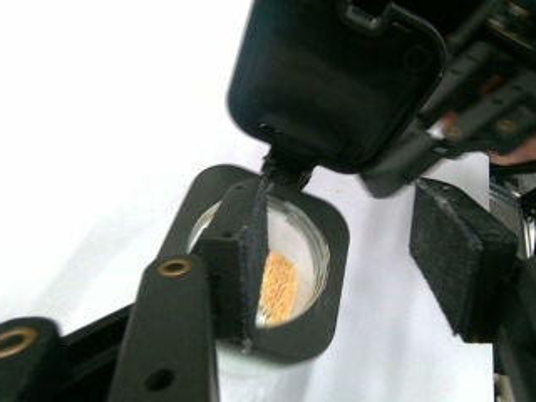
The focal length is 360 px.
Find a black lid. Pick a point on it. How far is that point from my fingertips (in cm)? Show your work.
Where the fingertips would meet: pixel (337, 221), depth ≈ 11.2 cm
Black lid: pixel (337, 72), depth ≈ 13.6 cm
Ahead = object depth - fingertip depth = 13.6 - 11.2 = 2.4 cm
Right of the fingertips ≈ 0.2 cm
Down from the fingertips ≈ -5.5 cm
Total distance = sqrt(ahead^2 + right^2 + down^2) = sqrt(2.4^2 + 0.2^2 + (-5.5)^2) = 6.0 cm
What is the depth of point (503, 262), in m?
0.073
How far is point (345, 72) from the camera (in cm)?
13.6
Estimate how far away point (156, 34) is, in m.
0.297
